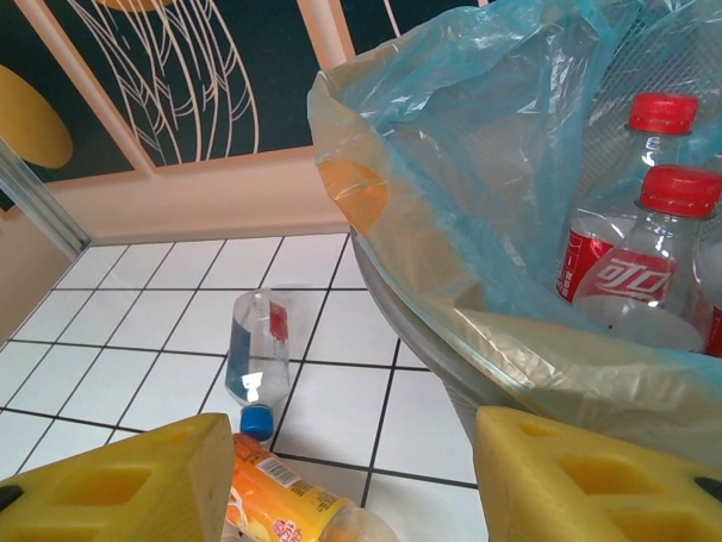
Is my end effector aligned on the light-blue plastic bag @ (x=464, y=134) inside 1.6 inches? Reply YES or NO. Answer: NO.
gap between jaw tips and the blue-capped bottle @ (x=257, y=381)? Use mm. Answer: 371 millimeters.
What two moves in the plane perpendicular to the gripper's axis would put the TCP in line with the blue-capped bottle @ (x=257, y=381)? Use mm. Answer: 81 millimeters left and 229 millimeters down.
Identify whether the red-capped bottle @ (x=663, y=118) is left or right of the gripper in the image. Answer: Right.
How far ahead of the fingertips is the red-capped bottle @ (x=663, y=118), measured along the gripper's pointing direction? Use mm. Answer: 183 millimeters.
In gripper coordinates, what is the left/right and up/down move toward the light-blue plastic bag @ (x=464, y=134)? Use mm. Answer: 59 millimeters right and 24 millimeters up.
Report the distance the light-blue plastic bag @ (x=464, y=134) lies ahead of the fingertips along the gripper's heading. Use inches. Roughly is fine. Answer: 7 inches.
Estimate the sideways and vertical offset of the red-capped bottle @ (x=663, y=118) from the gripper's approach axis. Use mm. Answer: 165 millimeters right and 31 millimeters up.
